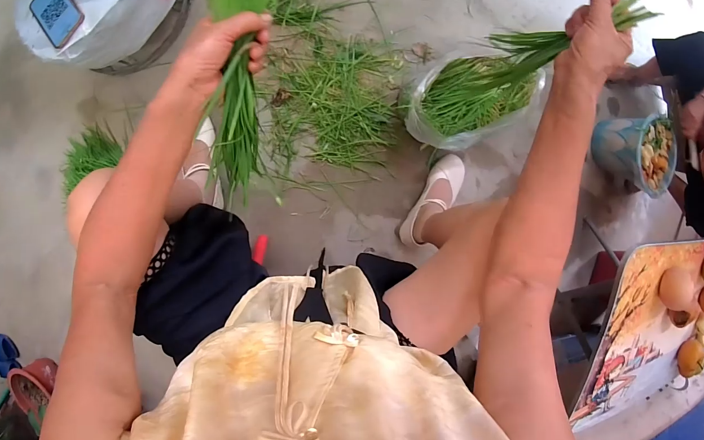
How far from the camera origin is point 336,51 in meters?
0.735

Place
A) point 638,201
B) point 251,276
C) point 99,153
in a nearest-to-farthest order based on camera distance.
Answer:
point 251,276 → point 99,153 → point 638,201

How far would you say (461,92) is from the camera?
0.708 m

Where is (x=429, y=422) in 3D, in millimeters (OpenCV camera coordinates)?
(58, 149, 222)

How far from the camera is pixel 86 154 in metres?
0.660

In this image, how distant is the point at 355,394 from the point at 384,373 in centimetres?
4.1

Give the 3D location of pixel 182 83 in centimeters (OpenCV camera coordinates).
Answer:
(-14.5, -11.9, 25.6)

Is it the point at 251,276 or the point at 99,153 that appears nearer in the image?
the point at 251,276

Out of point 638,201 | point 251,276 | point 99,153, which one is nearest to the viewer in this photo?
point 251,276

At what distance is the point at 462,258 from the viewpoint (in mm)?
429

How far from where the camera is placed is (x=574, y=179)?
292mm

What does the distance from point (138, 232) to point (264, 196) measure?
1.784ft

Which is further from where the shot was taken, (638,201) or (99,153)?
(638,201)

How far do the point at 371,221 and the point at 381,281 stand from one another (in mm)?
299

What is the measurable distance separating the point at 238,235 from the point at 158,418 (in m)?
0.379

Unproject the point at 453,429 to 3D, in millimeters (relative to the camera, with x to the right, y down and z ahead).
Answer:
(75, 152, 212)

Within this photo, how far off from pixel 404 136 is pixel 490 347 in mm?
618

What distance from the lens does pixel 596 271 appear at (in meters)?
1.038

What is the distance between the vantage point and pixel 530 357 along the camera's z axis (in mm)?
247

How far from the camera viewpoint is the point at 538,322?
279 millimetres

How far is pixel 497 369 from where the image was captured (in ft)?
0.844

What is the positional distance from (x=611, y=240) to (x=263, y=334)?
46.95 inches
